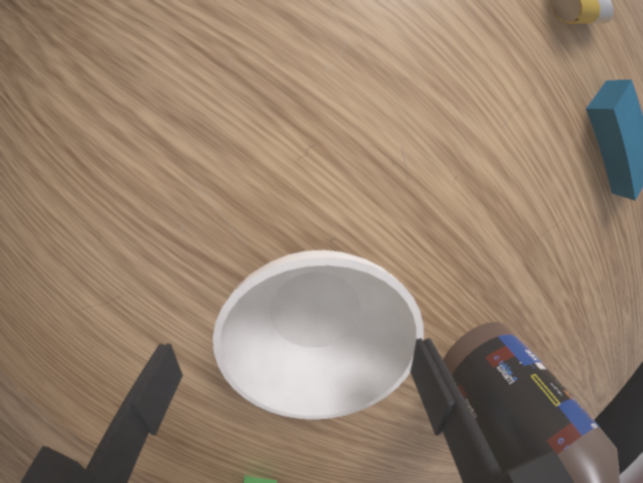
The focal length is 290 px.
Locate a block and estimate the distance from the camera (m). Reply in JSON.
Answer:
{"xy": [619, 135], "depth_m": 0.102}

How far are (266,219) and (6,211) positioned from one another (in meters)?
0.188

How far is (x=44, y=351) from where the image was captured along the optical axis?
145 mm

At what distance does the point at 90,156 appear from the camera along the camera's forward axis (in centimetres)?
10.8

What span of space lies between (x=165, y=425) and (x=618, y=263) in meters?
0.413

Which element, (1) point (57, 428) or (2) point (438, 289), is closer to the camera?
(2) point (438, 289)

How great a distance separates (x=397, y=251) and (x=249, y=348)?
0.281 ft

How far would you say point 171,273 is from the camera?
5.19 inches

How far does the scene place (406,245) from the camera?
0.137 m

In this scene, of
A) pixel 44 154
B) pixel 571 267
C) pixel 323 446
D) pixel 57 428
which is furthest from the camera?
pixel 57 428

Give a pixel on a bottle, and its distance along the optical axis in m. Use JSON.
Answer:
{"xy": [526, 407], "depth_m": 0.096}

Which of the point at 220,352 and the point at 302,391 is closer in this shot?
the point at 220,352

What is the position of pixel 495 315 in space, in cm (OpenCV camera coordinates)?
(11.2, 4.8, 15.8)

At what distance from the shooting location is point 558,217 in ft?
0.459

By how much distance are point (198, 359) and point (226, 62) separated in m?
0.158

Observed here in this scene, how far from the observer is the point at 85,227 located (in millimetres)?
120

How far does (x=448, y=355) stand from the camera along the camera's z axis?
6.33 inches

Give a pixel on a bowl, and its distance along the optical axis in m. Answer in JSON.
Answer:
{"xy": [316, 335], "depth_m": 0.145}

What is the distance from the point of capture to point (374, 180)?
125mm

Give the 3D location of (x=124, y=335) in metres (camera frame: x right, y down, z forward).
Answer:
(-0.122, 0.058, 0.143)
